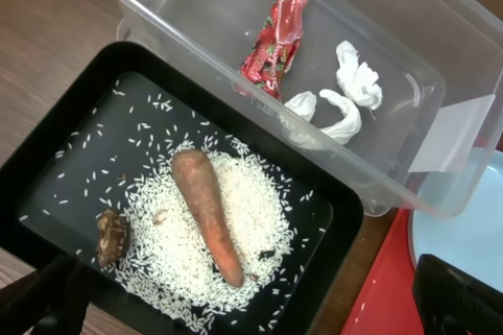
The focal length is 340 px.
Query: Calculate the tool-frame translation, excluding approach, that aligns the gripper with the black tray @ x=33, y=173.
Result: Left by 18.6 cm, down by 7.1 cm
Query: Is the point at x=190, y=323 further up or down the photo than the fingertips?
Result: Down
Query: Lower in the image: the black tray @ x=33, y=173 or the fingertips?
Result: The fingertips
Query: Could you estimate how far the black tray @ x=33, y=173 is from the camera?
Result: 28.8 cm
